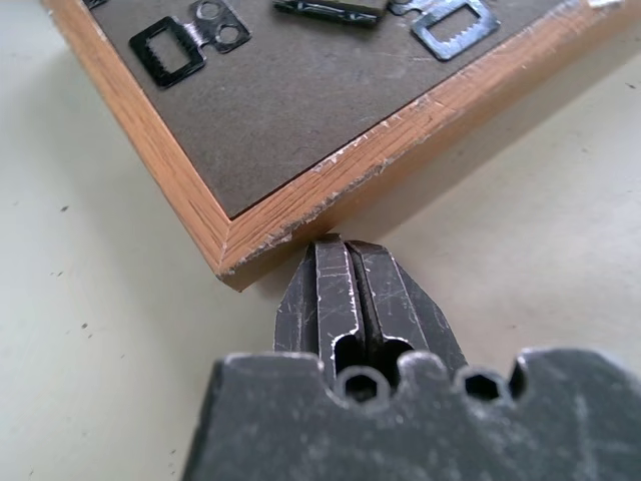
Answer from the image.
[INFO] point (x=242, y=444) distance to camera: 4 cm
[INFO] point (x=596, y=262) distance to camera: 10 cm
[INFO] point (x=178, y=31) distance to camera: 11 cm
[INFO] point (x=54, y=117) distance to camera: 13 cm
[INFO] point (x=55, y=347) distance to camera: 11 cm
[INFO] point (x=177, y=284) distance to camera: 11 cm
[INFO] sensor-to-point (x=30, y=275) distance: 12 cm
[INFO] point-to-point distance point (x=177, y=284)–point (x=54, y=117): 8 cm
